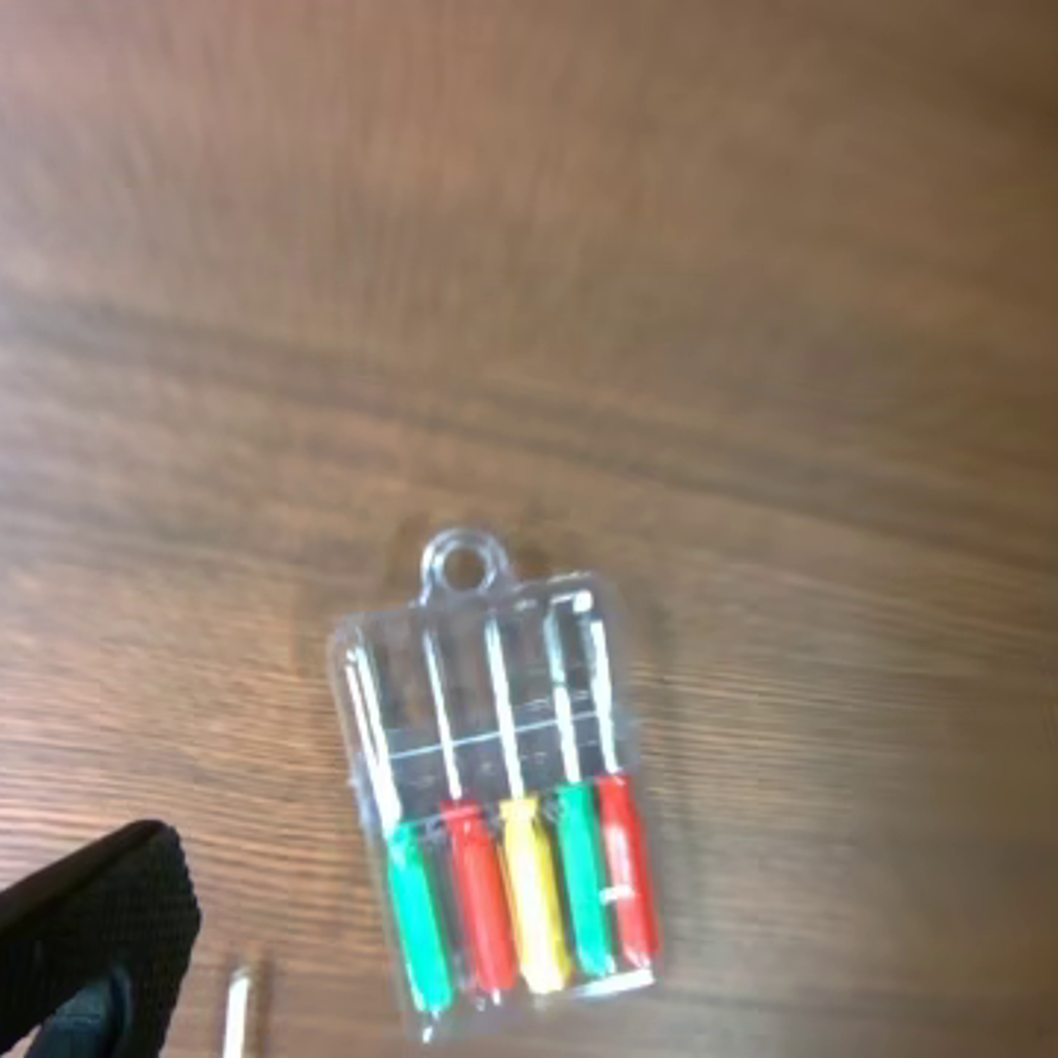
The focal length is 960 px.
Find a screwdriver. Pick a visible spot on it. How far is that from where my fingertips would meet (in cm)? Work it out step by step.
Where the fingertips would meet: at (653, 876), depth ~ 9.5 cm
Screwdriver: at (524, 839), depth ~ 25.9 cm
Forward = object depth - fingertip depth = 25.9 - 9.5 = 16.4 cm
Right of the fingertips ~ -3.5 cm
Down from the fingertips ~ 5.0 cm
Total distance = sqrt(forward**2 + right**2 + down**2) = sqrt(16.4**2 + (-3.5)**2 + 5.0**2) = 17.5 cm
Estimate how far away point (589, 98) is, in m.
0.242
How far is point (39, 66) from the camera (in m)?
0.216
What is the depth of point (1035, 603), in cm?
28.6
